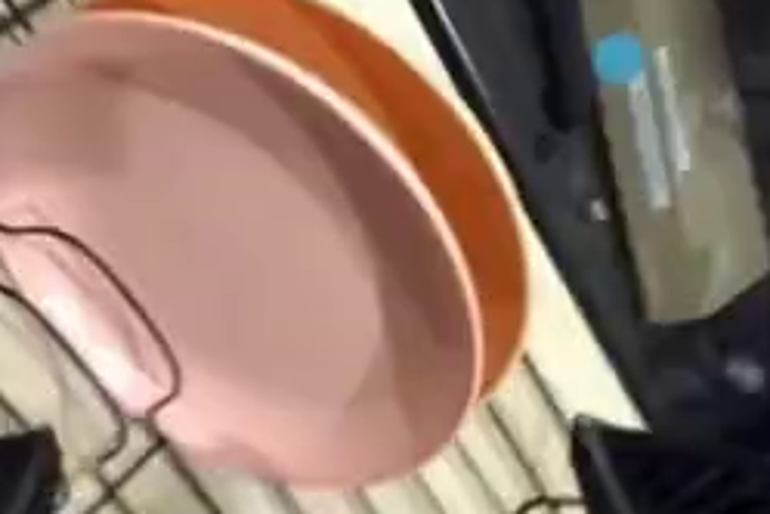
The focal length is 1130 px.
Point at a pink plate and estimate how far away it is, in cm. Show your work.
Position in the image: (165, 147)
Opposite edges: (29, 47), (435, 454)
Size in pixels = sqrt((435 - 29)^2 + (454 - 47)^2) = 575 px
Actual size ≈ 17.0 cm
Distance from the camera = focal length * actual size / size in pixels = 1130 * 17.0 / 575 = 33.4 cm
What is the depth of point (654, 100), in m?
1.916
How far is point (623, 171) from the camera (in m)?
2.009
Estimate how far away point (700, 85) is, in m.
1.980
